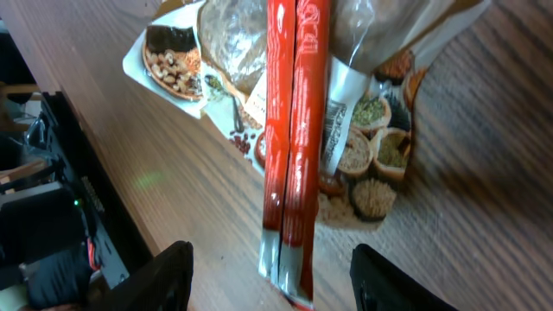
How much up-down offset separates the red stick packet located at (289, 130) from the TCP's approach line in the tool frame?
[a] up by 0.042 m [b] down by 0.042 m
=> a
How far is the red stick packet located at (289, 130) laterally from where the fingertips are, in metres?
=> Right by 0.005 m.
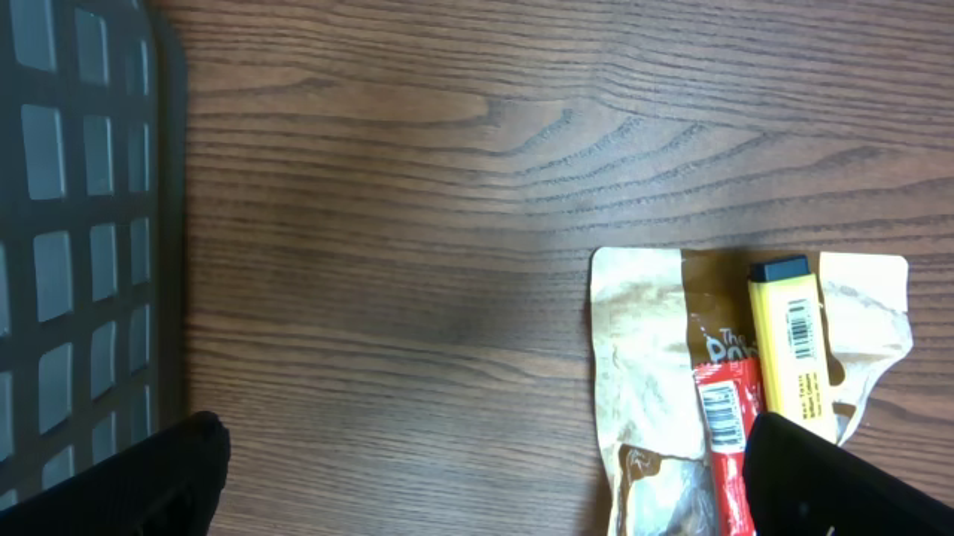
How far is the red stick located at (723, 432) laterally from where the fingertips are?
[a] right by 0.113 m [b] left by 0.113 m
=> a
